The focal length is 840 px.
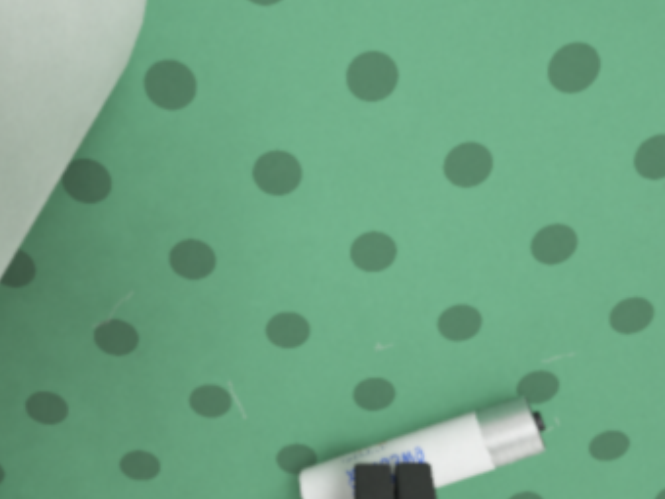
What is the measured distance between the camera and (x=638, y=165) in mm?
133

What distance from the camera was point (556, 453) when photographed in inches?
6.38

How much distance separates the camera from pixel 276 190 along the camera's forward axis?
13.3 centimetres

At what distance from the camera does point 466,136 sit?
12.9 cm

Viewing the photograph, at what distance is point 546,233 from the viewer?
0.14 metres

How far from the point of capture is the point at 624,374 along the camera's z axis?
6.03 inches

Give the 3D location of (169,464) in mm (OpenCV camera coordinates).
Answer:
(-31, 41, 160)

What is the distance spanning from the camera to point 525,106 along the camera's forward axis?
0.13 meters

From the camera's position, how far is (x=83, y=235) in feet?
0.45

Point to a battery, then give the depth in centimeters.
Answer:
(437, 447), 15.0 centimeters
